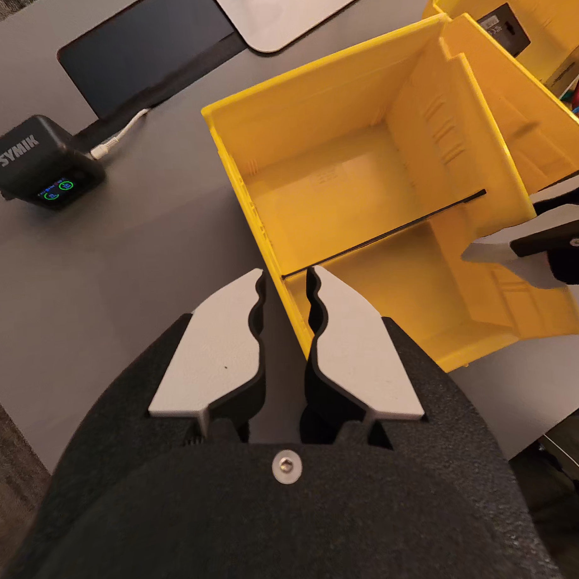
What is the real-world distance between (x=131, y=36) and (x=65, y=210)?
8.55 inches

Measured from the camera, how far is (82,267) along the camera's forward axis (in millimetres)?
290

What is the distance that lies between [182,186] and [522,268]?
0.340m

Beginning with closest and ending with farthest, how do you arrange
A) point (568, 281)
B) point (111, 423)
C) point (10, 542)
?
point (111, 423) < point (568, 281) < point (10, 542)

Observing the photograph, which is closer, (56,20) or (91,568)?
(91,568)

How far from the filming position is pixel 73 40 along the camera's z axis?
0.295 m

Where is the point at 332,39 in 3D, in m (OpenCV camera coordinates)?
(0.052, -0.300, 0.303)

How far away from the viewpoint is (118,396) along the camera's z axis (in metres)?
0.066

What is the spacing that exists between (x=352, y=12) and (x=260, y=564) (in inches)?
18.36

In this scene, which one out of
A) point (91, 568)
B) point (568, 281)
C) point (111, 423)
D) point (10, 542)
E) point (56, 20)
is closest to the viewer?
point (91, 568)

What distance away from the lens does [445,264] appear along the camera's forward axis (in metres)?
0.303

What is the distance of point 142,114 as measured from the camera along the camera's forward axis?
29.1 centimetres

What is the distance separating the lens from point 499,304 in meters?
0.259

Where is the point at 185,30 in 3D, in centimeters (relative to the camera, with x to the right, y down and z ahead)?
(-12.2, -30.5, 29.9)

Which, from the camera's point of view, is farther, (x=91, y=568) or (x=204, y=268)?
(x=204, y=268)

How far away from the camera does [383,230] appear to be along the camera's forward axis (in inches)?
11.77

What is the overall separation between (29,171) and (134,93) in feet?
0.481

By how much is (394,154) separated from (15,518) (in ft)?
5.611

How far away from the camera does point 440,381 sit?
7.1cm

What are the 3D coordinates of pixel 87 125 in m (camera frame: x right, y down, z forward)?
(-0.233, -0.189, 0.294)

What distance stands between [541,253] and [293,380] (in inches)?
9.79

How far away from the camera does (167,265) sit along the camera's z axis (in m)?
0.294

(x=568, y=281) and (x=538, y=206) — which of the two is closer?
(x=568, y=281)
